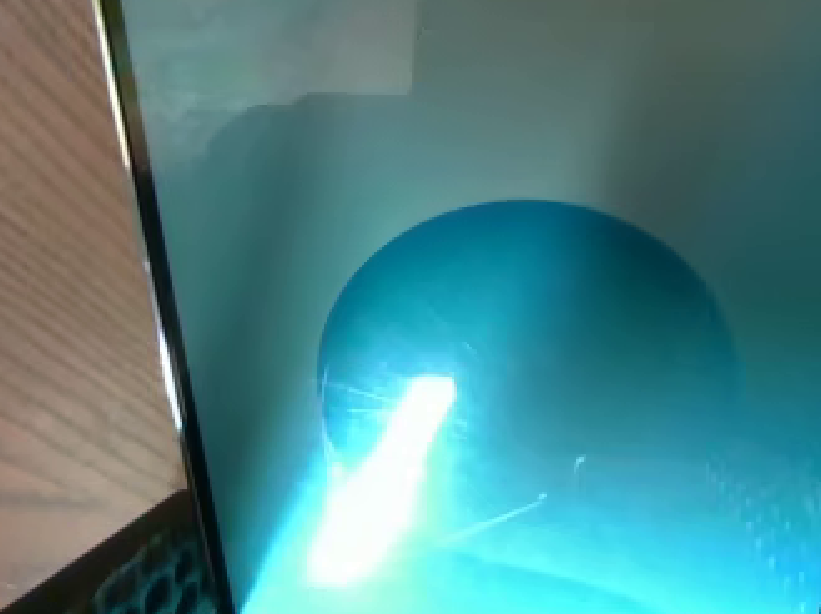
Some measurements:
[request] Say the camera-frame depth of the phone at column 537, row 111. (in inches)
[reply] Its depth is about 2.7 inches.
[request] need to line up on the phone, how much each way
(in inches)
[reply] Shift it 0.1 inches right and 2.1 inches up.
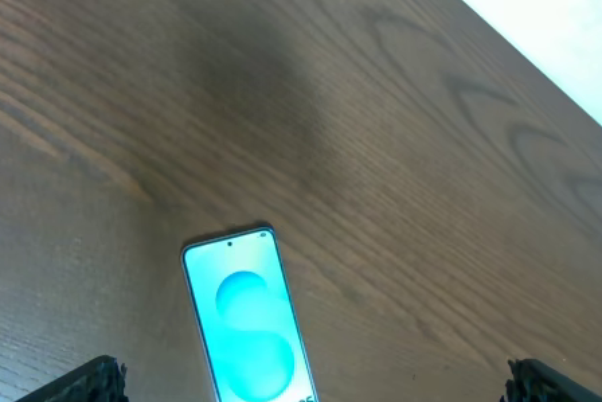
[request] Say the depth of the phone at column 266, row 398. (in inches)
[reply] Its depth is about 12.1 inches.
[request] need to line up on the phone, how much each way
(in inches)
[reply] Shift it 1.3 inches left and 6.7 inches down.
